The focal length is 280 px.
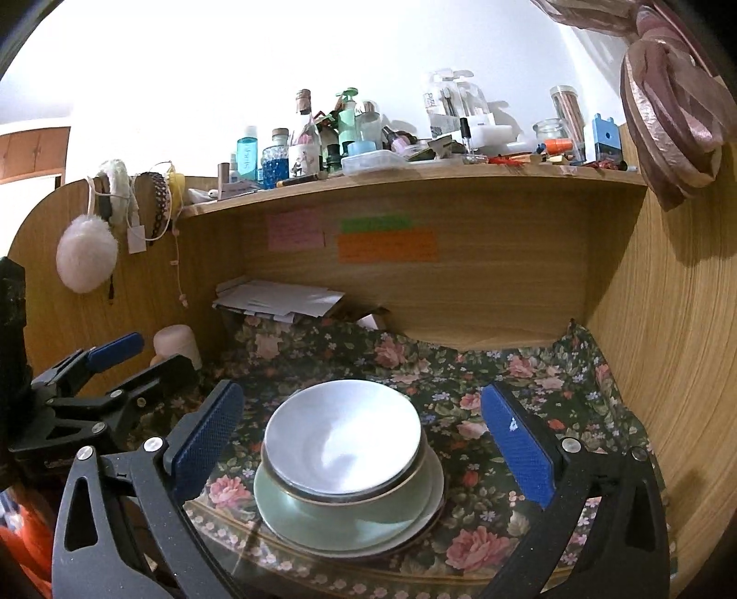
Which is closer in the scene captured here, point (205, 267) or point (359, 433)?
point (359, 433)

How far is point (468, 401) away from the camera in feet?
1.367

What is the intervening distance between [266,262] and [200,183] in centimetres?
25.3

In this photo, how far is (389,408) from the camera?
284mm

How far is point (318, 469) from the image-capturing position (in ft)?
0.806

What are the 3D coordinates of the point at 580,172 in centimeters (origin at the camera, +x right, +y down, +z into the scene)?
(25.8, -15.6, 23.1)

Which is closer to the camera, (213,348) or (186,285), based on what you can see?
(186,285)

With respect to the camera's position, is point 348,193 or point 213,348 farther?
point 213,348

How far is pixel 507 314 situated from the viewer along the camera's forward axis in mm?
519

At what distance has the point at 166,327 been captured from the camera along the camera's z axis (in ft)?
1.449

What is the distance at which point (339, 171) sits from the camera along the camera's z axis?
0.361m

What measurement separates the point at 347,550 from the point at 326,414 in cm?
15.5

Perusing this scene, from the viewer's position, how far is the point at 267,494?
234 mm

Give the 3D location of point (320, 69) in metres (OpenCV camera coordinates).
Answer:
(-0.092, -0.550, 0.489)

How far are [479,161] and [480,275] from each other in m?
0.273

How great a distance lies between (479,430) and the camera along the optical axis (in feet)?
1.136

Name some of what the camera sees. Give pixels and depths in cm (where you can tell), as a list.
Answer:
- wooden shelf (414, 178): 30.5 cm
- counter (506, 378)
- silver bowl (343, 438): 28.4 cm
- green bowl (364, 509)

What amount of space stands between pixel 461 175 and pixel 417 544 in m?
0.387
